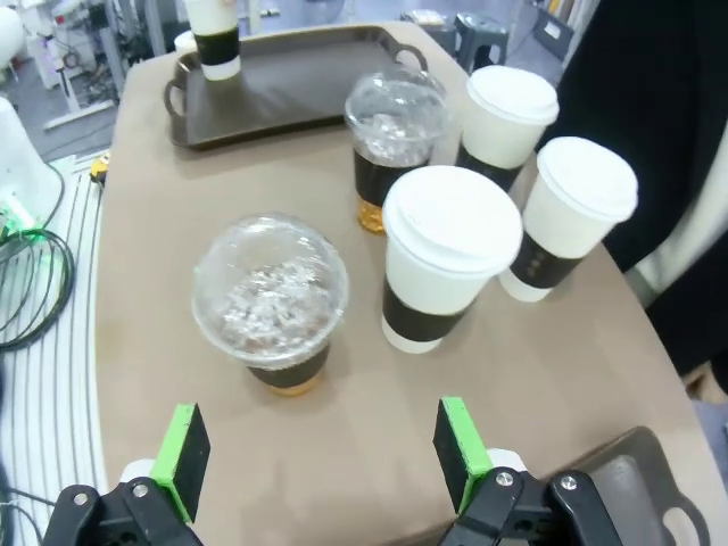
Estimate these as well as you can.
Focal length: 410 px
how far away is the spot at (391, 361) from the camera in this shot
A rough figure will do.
14 inches

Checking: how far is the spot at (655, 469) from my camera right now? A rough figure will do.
12 inches

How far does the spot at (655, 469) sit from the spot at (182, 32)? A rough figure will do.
111 inches

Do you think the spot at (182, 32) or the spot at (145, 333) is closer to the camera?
The spot at (145, 333)

